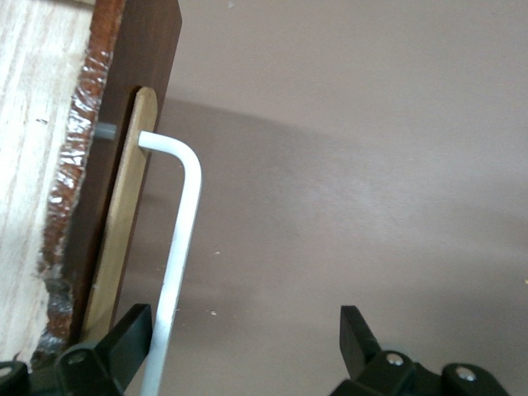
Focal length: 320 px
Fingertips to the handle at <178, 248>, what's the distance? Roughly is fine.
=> 5 centimeters.
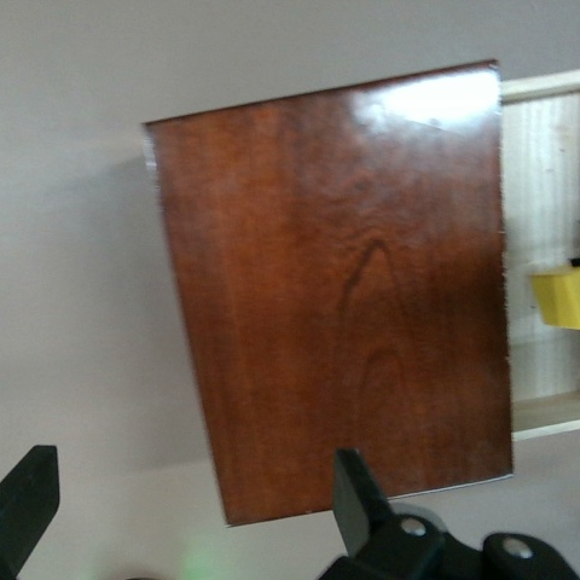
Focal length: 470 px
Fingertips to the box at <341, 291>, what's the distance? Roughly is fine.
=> 23 centimeters.
